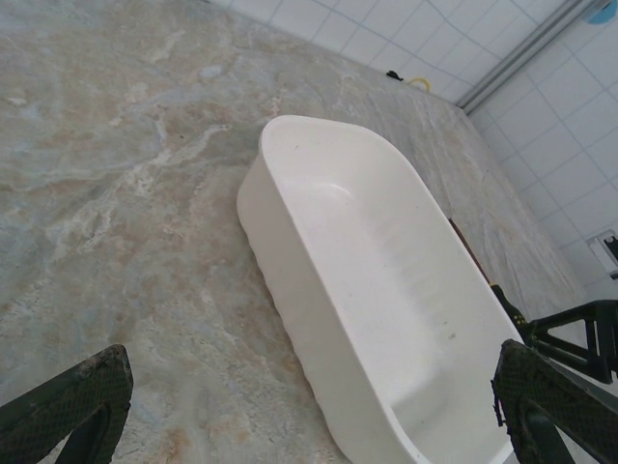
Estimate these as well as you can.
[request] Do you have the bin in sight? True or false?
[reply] true
